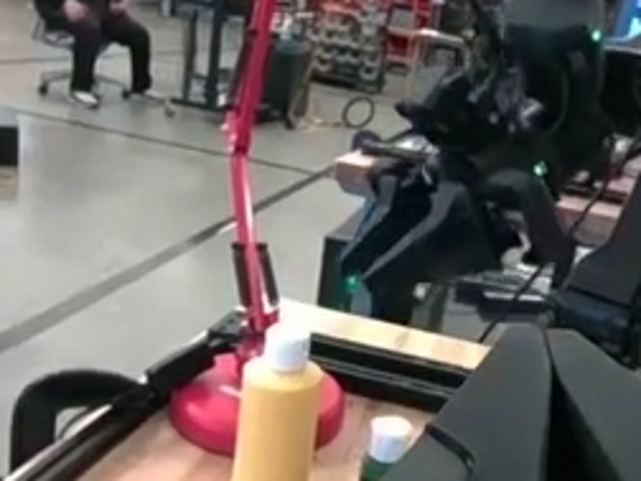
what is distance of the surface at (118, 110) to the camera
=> About 628.3 cm
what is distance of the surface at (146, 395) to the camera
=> About 73.6 cm
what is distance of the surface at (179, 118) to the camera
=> About 639.1 cm
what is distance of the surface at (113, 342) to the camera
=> About 319.6 cm
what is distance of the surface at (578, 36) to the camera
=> About 49.2 cm
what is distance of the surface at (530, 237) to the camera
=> About 49.7 cm
